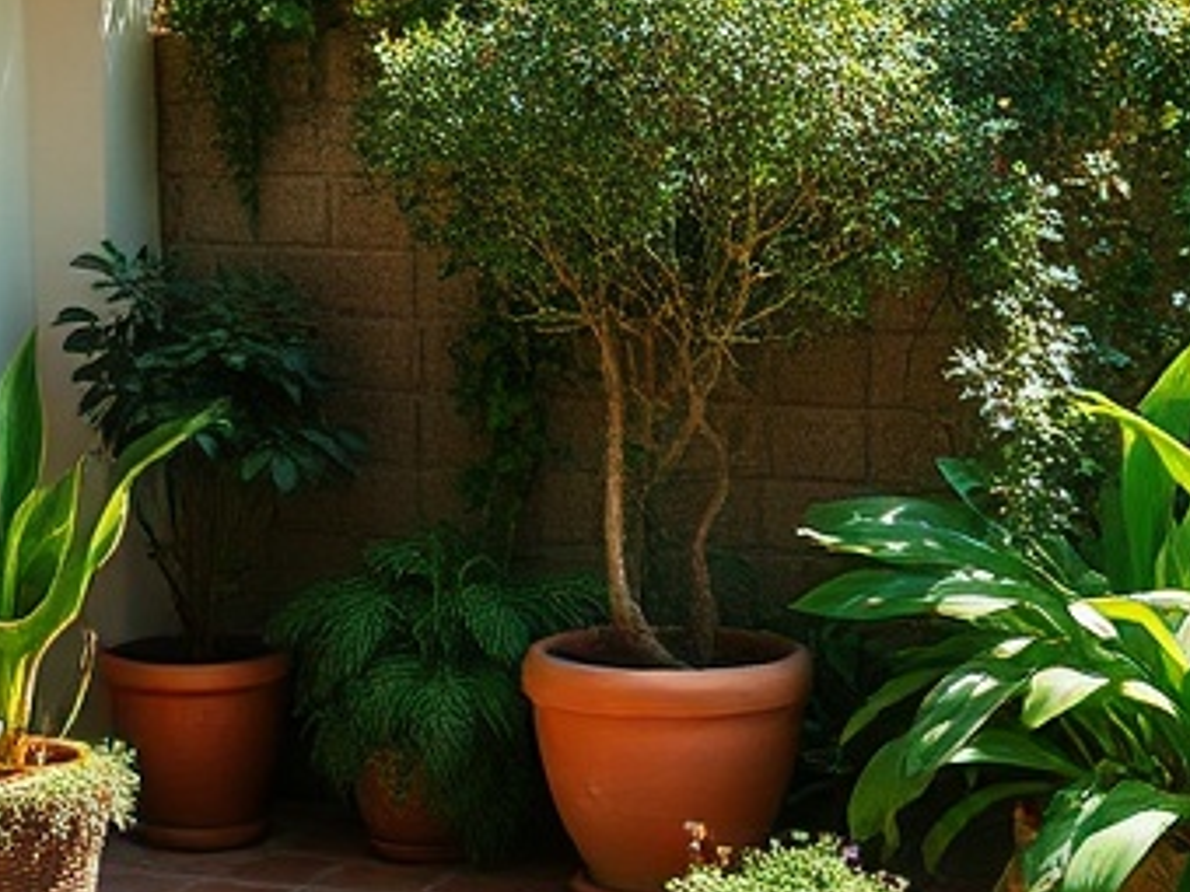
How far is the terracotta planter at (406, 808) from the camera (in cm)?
678.1
